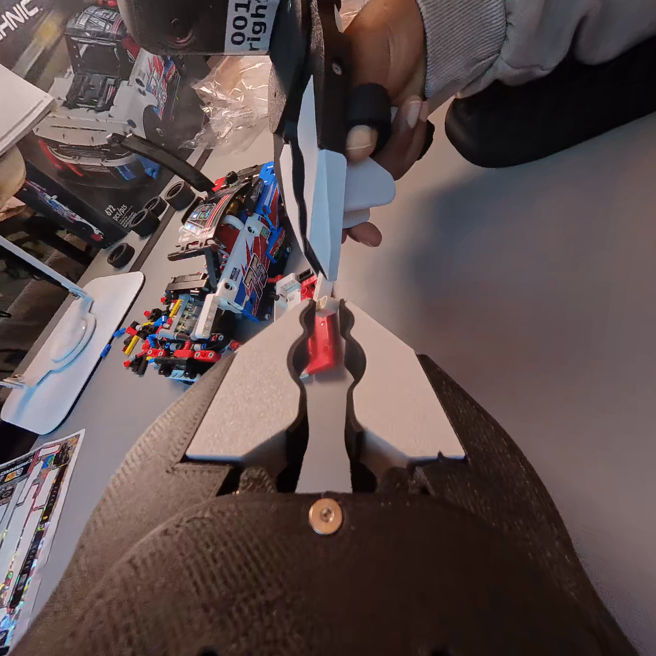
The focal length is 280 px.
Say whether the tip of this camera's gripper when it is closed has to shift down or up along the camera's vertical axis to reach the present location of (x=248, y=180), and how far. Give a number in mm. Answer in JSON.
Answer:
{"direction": "up", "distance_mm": 145}

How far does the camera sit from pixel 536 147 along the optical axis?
0.701 ft

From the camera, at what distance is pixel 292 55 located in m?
0.15

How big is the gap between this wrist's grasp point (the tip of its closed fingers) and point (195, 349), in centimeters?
14.7

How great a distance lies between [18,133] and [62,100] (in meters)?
0.16

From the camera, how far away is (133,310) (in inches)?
14.35

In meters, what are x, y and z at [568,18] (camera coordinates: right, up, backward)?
(0.154, 0.199, -0.177)

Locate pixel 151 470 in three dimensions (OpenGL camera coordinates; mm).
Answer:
(-39, -32, -61)

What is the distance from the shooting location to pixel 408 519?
50mm

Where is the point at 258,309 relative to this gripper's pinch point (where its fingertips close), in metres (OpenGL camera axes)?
(-0.065, 0.003, -0.103)

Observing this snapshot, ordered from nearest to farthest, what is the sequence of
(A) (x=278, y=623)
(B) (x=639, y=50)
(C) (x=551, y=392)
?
(A) (x=278, y=623) → (C) (x=551, y=392) → (B) (x=639, y=50)

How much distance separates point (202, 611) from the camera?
0.131ft

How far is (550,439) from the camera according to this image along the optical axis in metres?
0.14

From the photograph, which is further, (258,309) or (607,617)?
(258,309)

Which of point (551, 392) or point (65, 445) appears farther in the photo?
point (65, 445)

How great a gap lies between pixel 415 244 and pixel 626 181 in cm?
13.6

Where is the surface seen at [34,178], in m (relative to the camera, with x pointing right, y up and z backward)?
(-0.426, 0.217, -0.400)

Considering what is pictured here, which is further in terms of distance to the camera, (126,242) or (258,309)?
(126,242)

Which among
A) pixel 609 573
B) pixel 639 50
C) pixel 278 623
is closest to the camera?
pixel 278 623

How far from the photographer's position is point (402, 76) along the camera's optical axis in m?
0.17

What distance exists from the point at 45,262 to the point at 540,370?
10.420 ft

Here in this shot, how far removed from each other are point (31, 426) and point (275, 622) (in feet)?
1.47

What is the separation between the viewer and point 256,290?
253 mm

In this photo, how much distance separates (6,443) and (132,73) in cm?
58.0

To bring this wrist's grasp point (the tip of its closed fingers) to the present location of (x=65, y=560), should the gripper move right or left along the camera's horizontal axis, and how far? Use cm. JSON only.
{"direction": "left", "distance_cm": 21.2}

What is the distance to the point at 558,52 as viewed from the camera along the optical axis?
0.19m

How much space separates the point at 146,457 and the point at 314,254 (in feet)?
0.41
